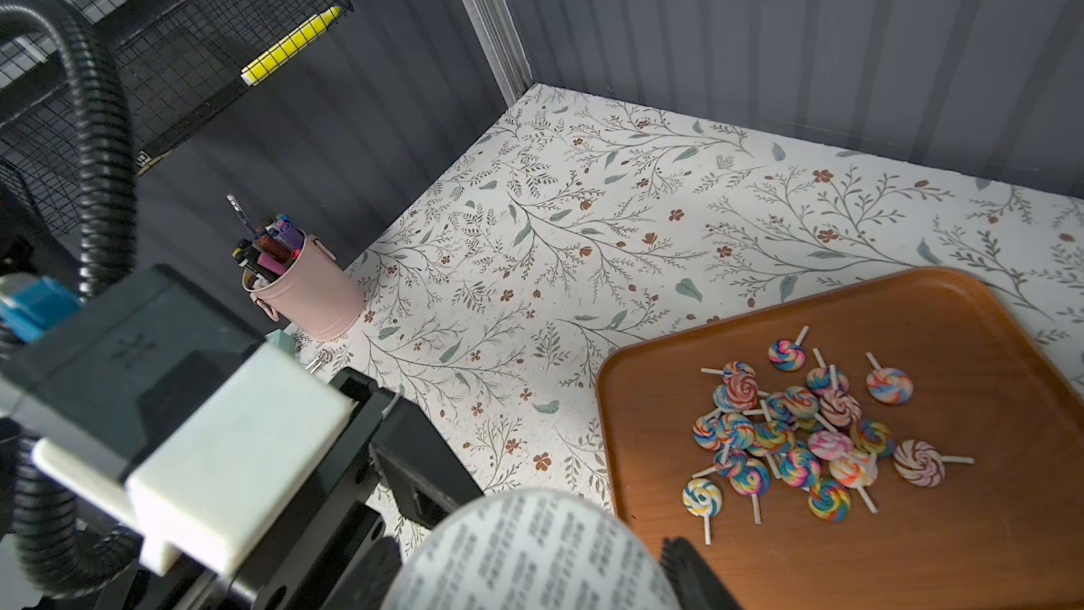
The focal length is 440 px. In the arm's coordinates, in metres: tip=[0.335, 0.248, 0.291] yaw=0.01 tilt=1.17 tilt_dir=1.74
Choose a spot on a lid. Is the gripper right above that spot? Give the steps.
Lid: at (535, 609)
Going straight down, the gripper lands at: (541, 566)
Error right in the picture ≈ 0.009 m
Error up in the picture ≈ -0.011 m
Picture right, in the arm's axes = (cos(yaw), sin(yaw)) = (cos(0.01), sin(0.01)) = (1.000, 0.010)
Picture up, in the arm's axes = (-sin(yaw), cos(yaw)) = (-0.010, 1.000)
Move = error right * picture right + error up * picture up = 0.009 * (1.000, 0.010) + (-0.011) * (-0.010, 1.000) = (0.009, -0.011) m
New position = tip + move = (0.335, 0.248) + (0.009, -0.011) = (0.344, 0.237) m
Length of the move = sqrt(0.009^2 + (-0.011)^2) = 0.014 m
Lined up (within 0.02 m)? 0.014 < 0.02, so yes
